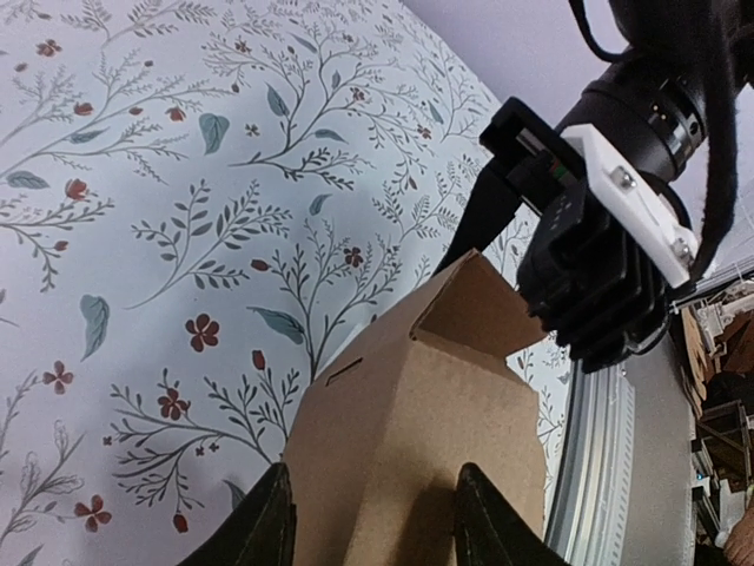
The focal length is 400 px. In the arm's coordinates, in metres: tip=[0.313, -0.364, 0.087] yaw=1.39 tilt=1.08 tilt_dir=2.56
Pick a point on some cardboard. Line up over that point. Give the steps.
Cardboard: pixel (420, 400)
Spot straight below the gripper: (374, 484)
Error right in the picture ≈ 0.011 m
Error up in the picture ≈ 0.023 m
Picture right, in the arm's axes = (cos(yaw), sin(yaw)) = (cos(1.39), sin(1.39)) = (0.180, 0.984)
Picture up, in the arm's axes = (-sin(yaw), cos(yaw)) = (-0.984, 0.180)
Move = error right × picture right + error up × picture up = 0.011 × (0.180, 0.984) + 0.023 × (-0.984, 0.180) = (-0.021, 0.015) m
Goal = tip + move = (0.313, -0.364) + (-0.021, 0.015) = (0.292, -0.349) m
Distance to move = √((-0.021)² + 0.015²) = 0.026 m
Lined up to begin with (within 0.02 m)? 0.026 ≥ 0.02, so no
